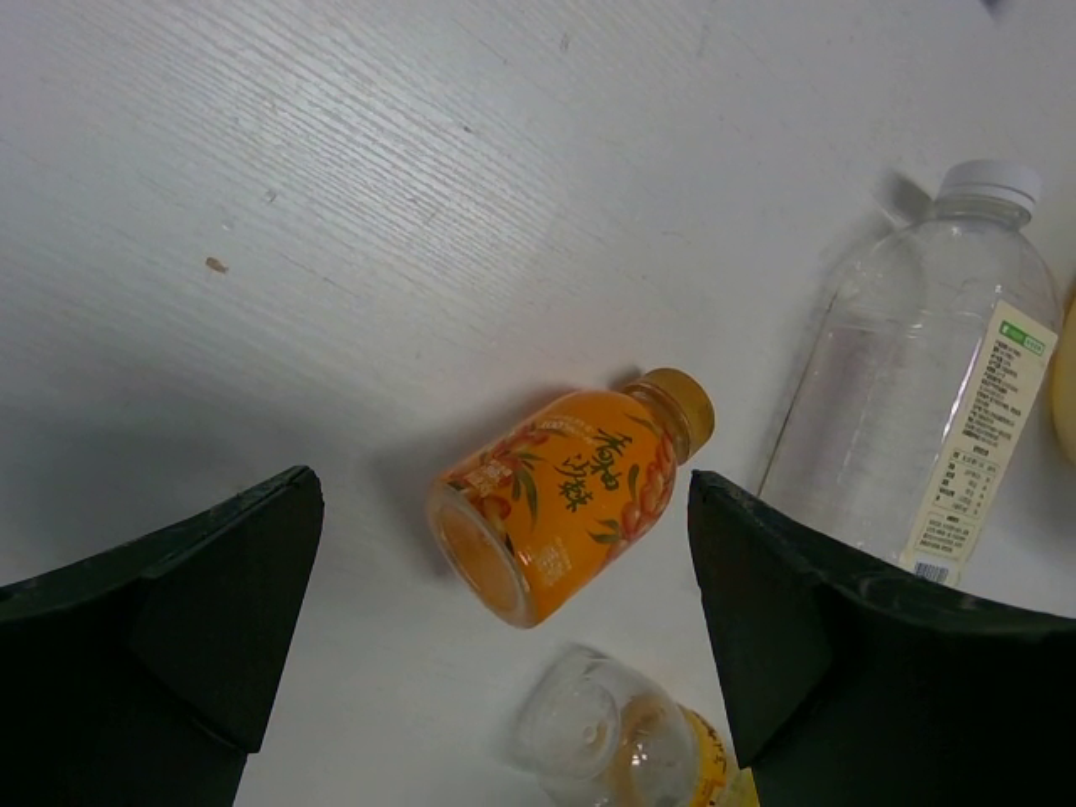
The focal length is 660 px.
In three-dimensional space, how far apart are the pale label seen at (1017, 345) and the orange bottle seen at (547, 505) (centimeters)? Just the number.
22.1
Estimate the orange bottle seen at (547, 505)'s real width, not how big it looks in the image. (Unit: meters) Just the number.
0.059
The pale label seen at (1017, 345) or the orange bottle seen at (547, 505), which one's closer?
orange bottle
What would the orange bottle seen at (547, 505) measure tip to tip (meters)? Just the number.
0.123
